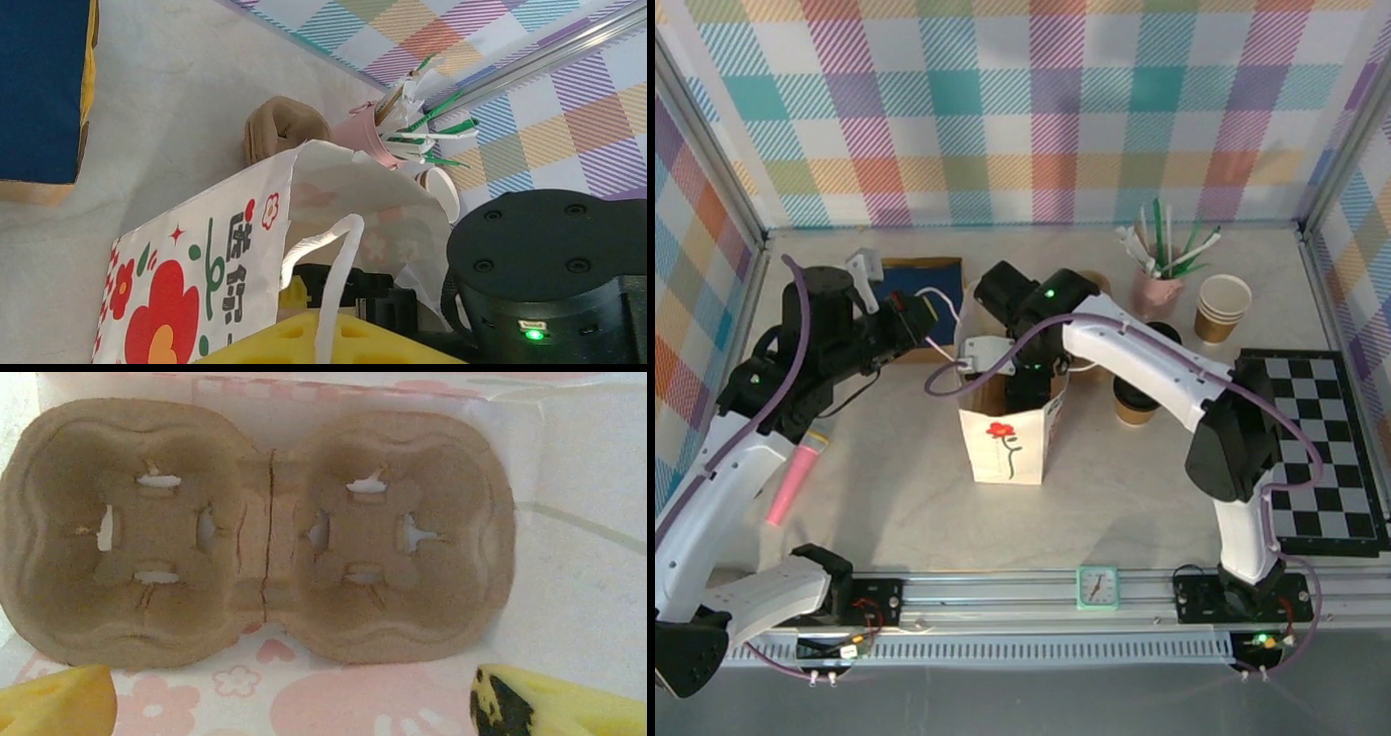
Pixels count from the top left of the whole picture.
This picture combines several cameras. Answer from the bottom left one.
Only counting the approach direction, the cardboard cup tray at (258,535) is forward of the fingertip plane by 9.6 cm.
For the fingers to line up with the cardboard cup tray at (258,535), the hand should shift 1.3 cm left.
